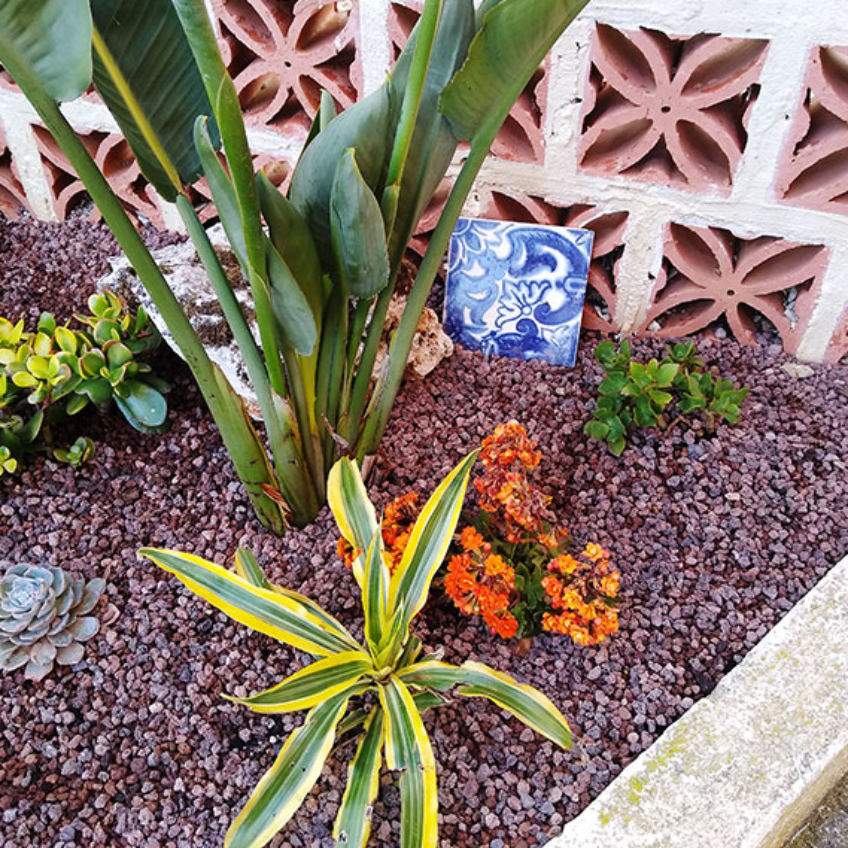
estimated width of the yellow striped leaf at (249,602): 3.5 centimeters
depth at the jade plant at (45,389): 129.6 centimeters
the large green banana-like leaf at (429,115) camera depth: 110.7 centimeters
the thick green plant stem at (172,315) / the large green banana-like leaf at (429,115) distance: 29.7 centimeters
